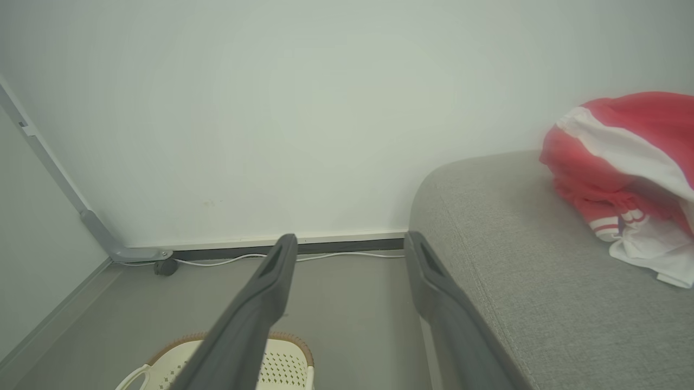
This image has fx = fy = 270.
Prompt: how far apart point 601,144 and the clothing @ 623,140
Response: 0.7 in

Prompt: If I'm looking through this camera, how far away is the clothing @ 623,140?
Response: 8.1 in

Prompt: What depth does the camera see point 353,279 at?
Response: 30.1 in

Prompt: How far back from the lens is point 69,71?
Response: 23.0 in

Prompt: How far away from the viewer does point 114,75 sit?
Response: 23.2 in

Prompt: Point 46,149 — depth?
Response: 27.3 in

